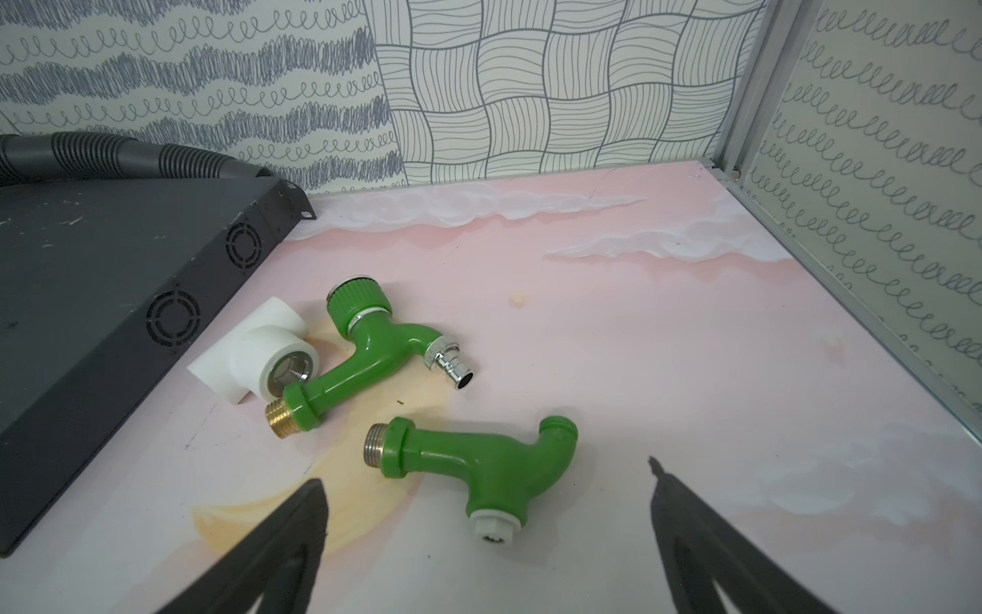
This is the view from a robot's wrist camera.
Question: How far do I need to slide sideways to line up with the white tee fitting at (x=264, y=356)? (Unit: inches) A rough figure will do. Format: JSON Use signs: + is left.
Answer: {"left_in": 5}

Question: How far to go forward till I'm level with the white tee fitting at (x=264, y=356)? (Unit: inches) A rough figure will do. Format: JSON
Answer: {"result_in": 4}

